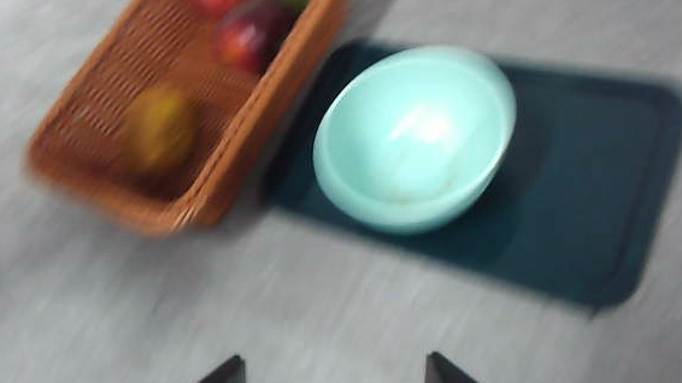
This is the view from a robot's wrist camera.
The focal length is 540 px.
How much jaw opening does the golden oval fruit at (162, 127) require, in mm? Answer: 57 millimetres
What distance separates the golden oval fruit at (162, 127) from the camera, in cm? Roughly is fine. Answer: About 43 centimetres.
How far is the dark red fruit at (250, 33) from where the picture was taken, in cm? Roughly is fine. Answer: That's 42 centimetres.
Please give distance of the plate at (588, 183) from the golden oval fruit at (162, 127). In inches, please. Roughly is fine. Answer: I'd say 12 inches.
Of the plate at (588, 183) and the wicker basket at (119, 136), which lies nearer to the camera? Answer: It's the plate.
